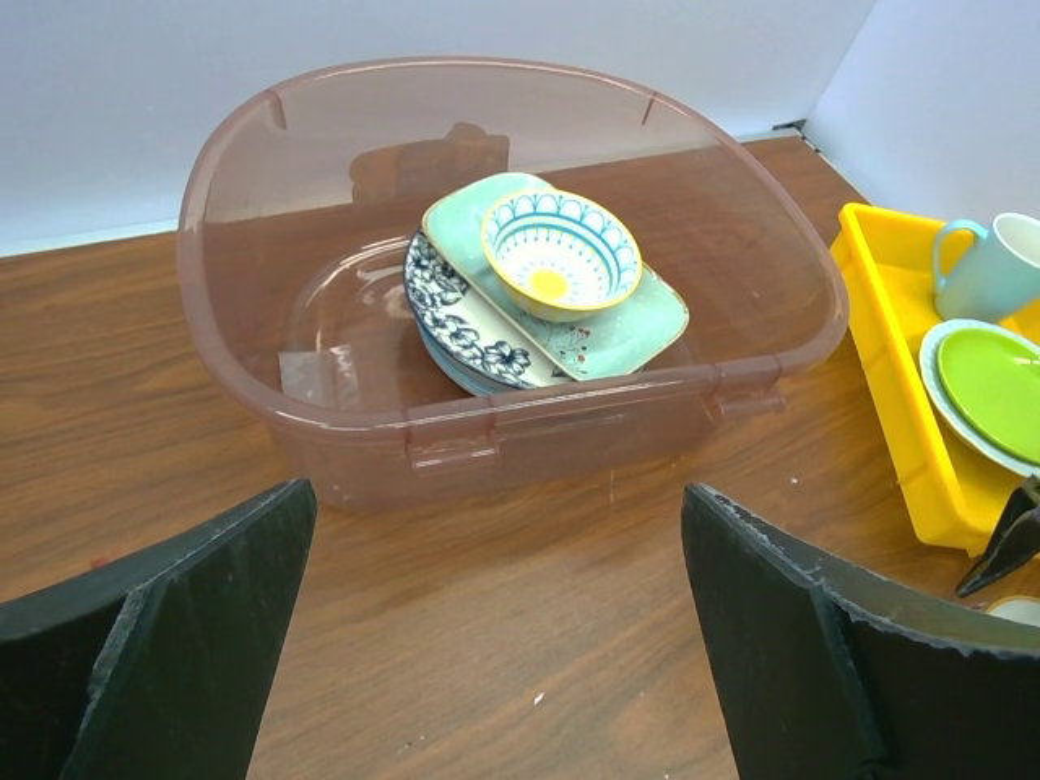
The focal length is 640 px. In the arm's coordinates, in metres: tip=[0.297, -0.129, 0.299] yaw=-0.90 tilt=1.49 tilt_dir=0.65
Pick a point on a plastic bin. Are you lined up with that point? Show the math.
Plastic bin: pixel (312, 186)
Where the gripper would land if it went straight down: (438, 722)
Offset right in the image ≈ -0.131 m
Offset up in the image ≈ 0.363 m
Image right, in the arm's axes = (cos(yaw), sin(yaw)) = (cos(-0.90), sin(-0.90)) = (0.622, -0.783)
Image up, in the arm's axes = (-sin(yaw), cos(yaw)) = (0.783, 0.622)
Move = offset right × image right + offset up × image up = -0.131 × (0.622, -0.783) + 0.363 × (0.783, 0.622) = (0.203, 0.328) m
Target = tip + move = (0.297, -0.129) + (0.203, 0.328) = (0.500, 0.199) m
Distance to move = √(0.203² + 0.328²) = 0.386 m
Lined up (within 0.02 m)? 0.386 ≥ 0.02, so no
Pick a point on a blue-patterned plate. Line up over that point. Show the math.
Blue-patterned plate: pixel (460, 320)
Where the gripper would land if it went straight down: (438, 722)
Offset right in the image ≈ -0.005 m (measured parallel to the ground, though from here the point appears right of the landing spot)
Offset up in the image ≈ 0.273 m
Image right, in the arm's axes = (cos(yaw), sin(yaw)) = (cos(-0.90), sin(-0.90)) = (0.622, -0.783)
Image up, in the arm's axes = (-sin(yaw), cos(yaw)) = (0.783, 0.622)
Move = offset right × image right + offset up × image up = -0.005 × (0.622, -0.783) + 0.273 × (0.783, 0.622) = (0.211, 0.174) m
Target = tip + move = (0.297, -0.129) + (0.211, 0.174) = (0.508, 0.045) m
Distance to move = √(0.211² + 0.174²) = 0.273 m
Lined up before moving (within 0.02 m)? 0.273 ≥ 0.02, so no
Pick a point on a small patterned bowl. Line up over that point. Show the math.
Small patterned bowl: pixel (564, 255)
Where the gripper would land if it went straight down: (438, 722)
Offset right in the image ≈ 0.074 m
Offset up in the image ≈ 0.333 m
Image right, in the arm's axes = (cos(yaw), sin(yaw)) = (cos(-0.90), sin(-0.90)) = (0.622, -0.783)
Image up, in the arm's axes = (-sin(yaw), cos(yaw)) = (0.783, 0.622)
Move = offset right × image right + offset up × image up = 0.074 × (0.622, -0.783) + 0.333 × (0.783, 0.622) = (0.307, 0.149) m
Target = tip + move = (0.297, -0.129) + (0.307, 0.149) = (0.604, 0.020) m
Distance to move = √(0.307² + 0.149²) = 0.341 m
Lined up before moving (within 0.02 m)? 0.341 ≥ 0.02, so no
